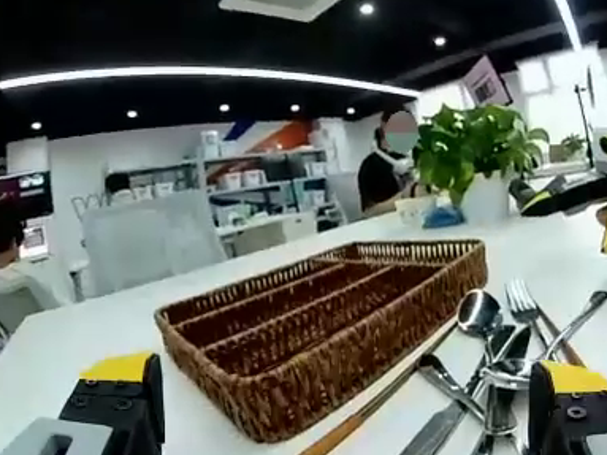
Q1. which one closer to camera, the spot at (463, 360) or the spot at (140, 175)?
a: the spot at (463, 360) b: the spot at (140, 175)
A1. a

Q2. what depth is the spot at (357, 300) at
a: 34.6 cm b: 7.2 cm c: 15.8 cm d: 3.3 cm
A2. a

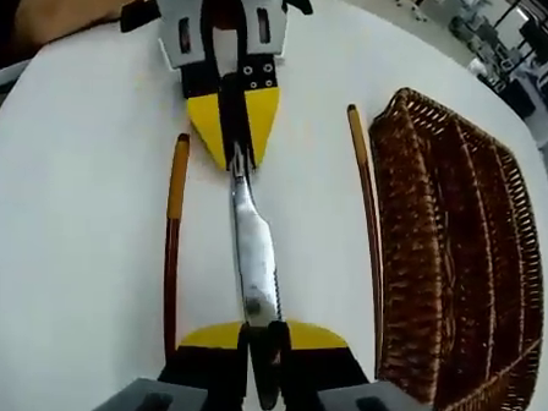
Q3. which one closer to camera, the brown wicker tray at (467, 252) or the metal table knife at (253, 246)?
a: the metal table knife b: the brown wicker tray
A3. a

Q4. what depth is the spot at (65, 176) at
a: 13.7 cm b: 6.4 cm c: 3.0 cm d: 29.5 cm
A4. a

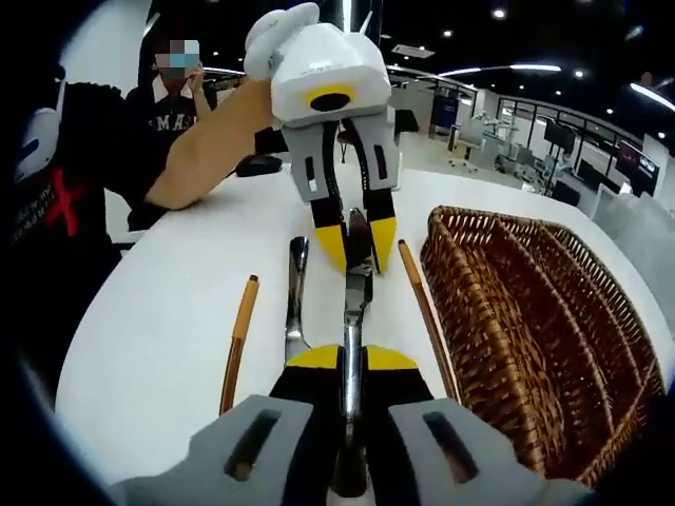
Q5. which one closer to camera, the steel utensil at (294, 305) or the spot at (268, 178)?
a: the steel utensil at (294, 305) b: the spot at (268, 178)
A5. a

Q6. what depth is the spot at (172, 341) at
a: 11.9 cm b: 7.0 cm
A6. a

